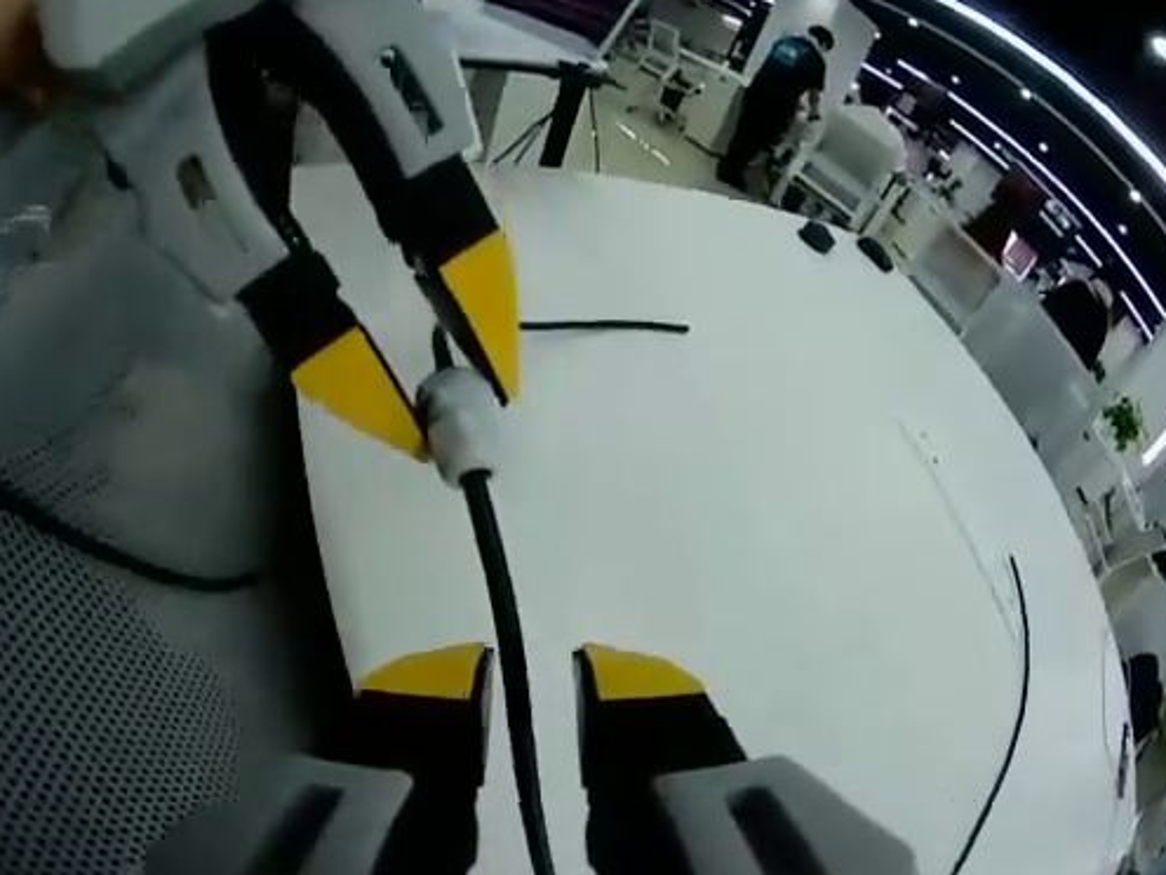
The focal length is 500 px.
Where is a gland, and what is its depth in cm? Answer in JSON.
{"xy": [454, 422], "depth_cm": 11.9}
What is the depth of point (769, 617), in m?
0.27
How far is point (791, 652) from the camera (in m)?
0.26
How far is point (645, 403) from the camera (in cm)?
35.4
